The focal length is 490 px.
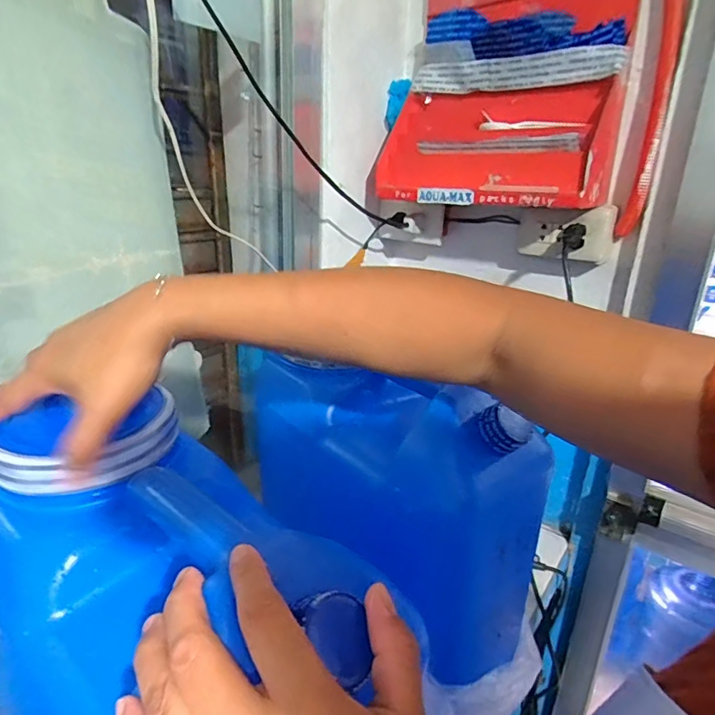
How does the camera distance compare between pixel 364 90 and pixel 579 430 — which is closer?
pixel 579 430

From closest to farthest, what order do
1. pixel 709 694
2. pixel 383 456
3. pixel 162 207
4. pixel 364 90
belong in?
pixel 709 694
pixel 383 456
pixel 162 207
pixel 364 90

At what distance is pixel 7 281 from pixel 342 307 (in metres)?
0.364

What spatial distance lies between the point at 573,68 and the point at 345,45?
0.318 meters

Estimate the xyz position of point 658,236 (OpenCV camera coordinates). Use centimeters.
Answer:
(38.8, -15.5, 63.3)

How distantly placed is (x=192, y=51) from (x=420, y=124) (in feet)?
1.223

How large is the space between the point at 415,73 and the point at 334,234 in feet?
0.945

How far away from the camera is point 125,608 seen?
0.922ft

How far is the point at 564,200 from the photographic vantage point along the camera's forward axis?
0.614 meters

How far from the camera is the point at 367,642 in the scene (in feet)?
0.677

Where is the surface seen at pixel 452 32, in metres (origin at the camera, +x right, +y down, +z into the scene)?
(0.137, -0.467, 0.708)

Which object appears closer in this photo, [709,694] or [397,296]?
[709,694]

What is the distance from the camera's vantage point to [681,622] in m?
1.383

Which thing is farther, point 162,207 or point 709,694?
point 162,207

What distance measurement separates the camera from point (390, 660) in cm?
20.0

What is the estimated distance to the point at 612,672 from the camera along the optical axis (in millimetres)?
1510

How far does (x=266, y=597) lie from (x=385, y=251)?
77.0 centimetres

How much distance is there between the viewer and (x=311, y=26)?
0.663 meters

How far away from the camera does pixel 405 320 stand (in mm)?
319

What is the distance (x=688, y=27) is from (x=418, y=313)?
0.583 metres

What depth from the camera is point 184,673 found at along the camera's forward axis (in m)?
0.185

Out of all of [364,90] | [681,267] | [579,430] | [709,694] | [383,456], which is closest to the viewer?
[709,694]

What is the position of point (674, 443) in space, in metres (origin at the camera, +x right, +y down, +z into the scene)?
(0.157, 0.042, 0.243)
